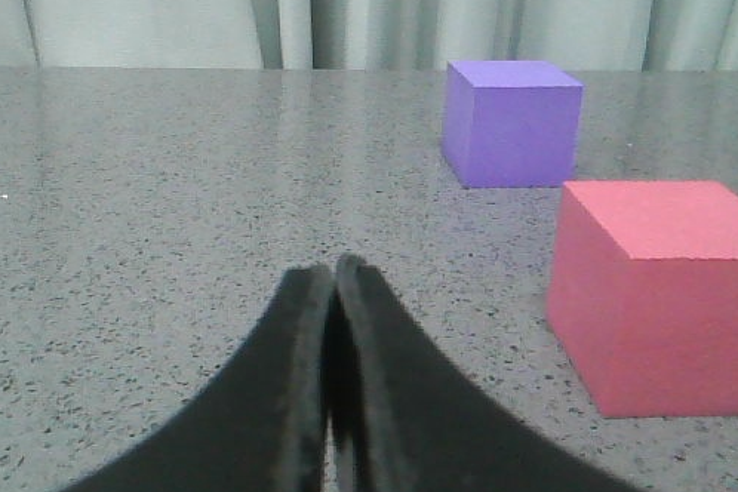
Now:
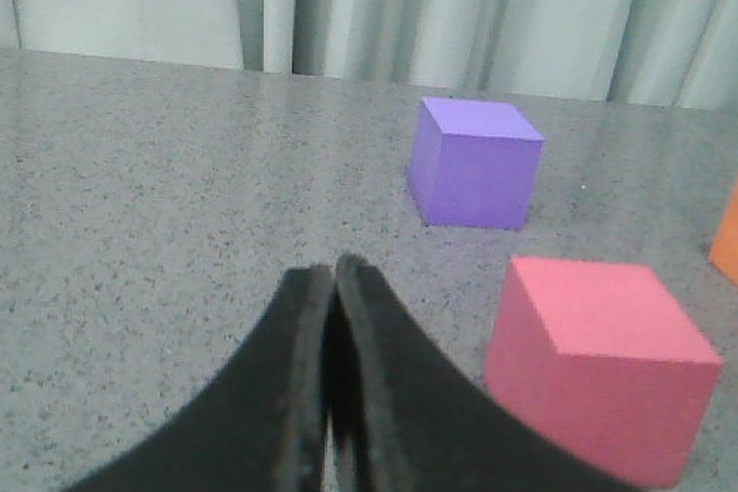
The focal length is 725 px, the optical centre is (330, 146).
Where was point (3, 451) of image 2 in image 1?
[24, 418]
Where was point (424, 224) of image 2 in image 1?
[464, 188]
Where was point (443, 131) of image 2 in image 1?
[476, 85]
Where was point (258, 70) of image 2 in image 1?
[278, 68]
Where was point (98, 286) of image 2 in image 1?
[123, 262]
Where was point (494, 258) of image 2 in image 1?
[543, 213]
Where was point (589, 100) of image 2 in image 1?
[623, 70]
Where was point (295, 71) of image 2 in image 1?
[316, 67]
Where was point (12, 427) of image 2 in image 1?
[34, 395]
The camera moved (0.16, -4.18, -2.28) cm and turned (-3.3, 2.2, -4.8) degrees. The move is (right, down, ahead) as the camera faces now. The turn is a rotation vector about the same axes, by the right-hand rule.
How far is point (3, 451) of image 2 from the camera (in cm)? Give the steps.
Match in image 1: (24, 418)
Lens distortion: small
Corrected for the turn = (24, 418) rotated by (3.3, -2.2, 4.8) degrees = (-23, 348)
Disparity in y = 348 - 451 = -103 px
Pixels from centre = 348 - 146 = 202 px
Depth = (focal length * move down - pixels from centre * move ahead) / disparity = (725 * (-4.18) - 202 * (-2.28)) / (-103) = (-3030.5 - (-460.56)) / (-103) = -2569.94 / (-103) = 25.0 cm
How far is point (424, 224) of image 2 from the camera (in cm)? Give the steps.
Match in image 1: (464, 188)
Lens distortion: small
Corrected for the turn = (464, 188) rotated by (3.3, -2.2, 4.8) degrees = (433, 156)
Disparity in y = 156 - 224 = -68 px
Pixels from centre = 156 - 146 = 10 px
Depth = (focal length * move down - pixels from centre * move ahead) / disparity = (725 * (-4.18) - 10 * (-2.28)) / (-68) = (-3030.5 - (-22.8)) / (-68) = -3007.7 / (-68) = 44.2 cm
